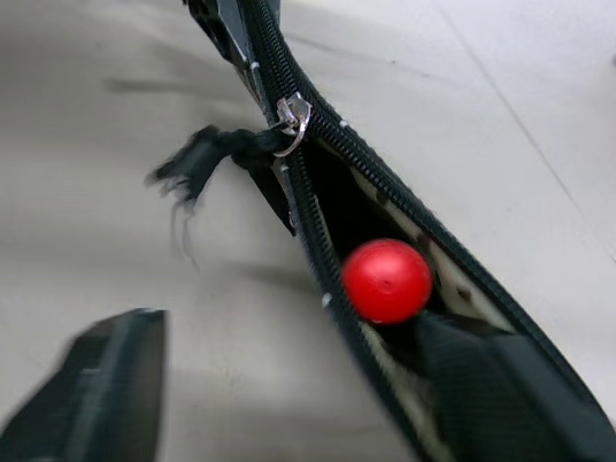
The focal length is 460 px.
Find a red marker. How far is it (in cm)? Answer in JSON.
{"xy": [387, 278], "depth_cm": 12.5}
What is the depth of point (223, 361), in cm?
17.6
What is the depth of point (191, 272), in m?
0.197
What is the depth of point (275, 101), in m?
0.156
